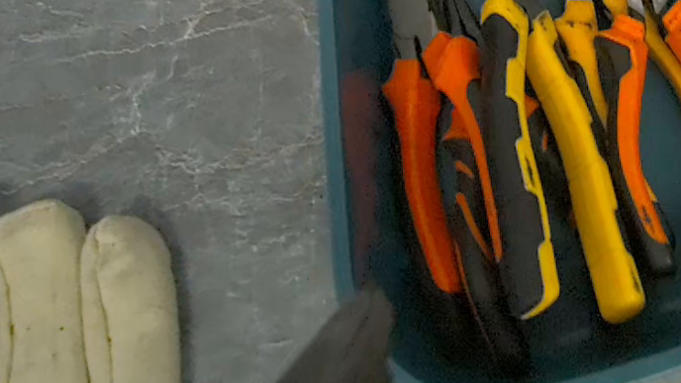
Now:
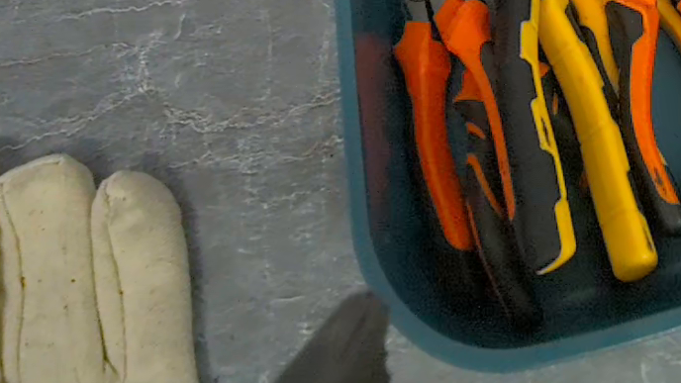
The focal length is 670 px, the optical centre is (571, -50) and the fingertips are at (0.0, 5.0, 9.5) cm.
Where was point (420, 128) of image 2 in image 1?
[408, 167]
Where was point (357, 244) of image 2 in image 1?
[341, 286]
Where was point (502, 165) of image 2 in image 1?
[488, 205]
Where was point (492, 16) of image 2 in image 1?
[480, 53]
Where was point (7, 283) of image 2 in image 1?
out of view
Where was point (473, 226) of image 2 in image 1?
[461, 267]
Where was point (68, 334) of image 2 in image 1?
out of view
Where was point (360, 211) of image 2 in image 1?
[343, 256]
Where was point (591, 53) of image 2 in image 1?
[579, 89]
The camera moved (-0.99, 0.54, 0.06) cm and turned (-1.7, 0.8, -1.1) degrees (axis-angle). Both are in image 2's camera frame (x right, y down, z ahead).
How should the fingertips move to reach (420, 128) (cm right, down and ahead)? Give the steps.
Match in image 1: (408, 167)
Lens distortion: small
Without the rotation = (408, 167) rotated by (1.7, -0.8, 1.1) degrees = (396, 143)
Shift in x = 396 − 420 = -24 px
Pixels from centre = 396 − 571 = -175 px
Depth = (focal length × move right − pixels from centre × move ahead) ÷ shift = (670 × (-0.99) − (-175) × 0.06) ÷ (-24) = (-663.3 − (-10.5)) ÷ (-24) = -652.8 ÷ (-24) = 27.2 cm
Right of the camera ≈ -6.2 cm
Down from the camera ≈ 6.8 cm
From the fingertips = (right, down, depth) − fingertips = (-6.2, 6.8, 27.2) − (0.0, 5.0, 9.5) = (-6.2, 1.8, 17.7) cm
Between the fingers? no
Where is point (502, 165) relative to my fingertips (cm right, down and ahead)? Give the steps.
Match in image 1: (488, 205)
Lens distortion: small
Without the rotation = (488, 205) rotated by (1.7, -0.8, 1.1) degrees = (475, 181)
Shift in x = 475 − 502 = -27 px
Pixels from centre = 475 − 571 = -96 px
Depth = (focal length × move right − pixels from centre × move ahead) ÷ shift = (670 × (-0.99) − (-96) × 0.06) ÷ (-27) = (-663.3 − (-5.76)) ÷ (-27) = -657.54 ÷ (-27) = 24.4 cm
Right of the camera ≈ -2.5 cm
Down from the camera ≈ 7.3 cm
From the fingertips = (right, down, depth) − fingertips = (-2.5, 7.3, 24.4) − (0.0, 5.0, 9.5) = (-2.5, 2.3, 14.9) cm
Between the fingers? no
